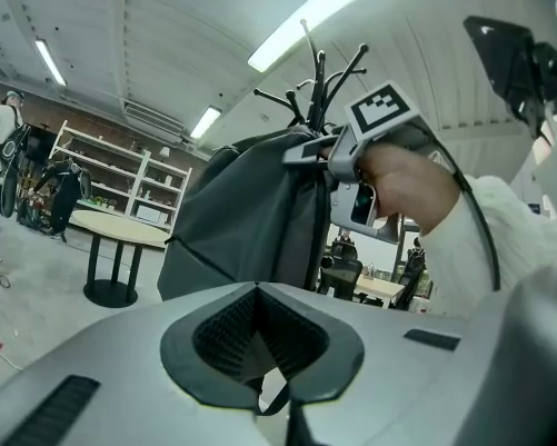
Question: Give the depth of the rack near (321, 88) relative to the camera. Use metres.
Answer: 0.39 m.

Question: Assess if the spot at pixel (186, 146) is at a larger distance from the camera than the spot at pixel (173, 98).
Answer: Yep.

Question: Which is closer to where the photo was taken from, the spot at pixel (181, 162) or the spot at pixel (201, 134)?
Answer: The spot at pixel (201, 134).

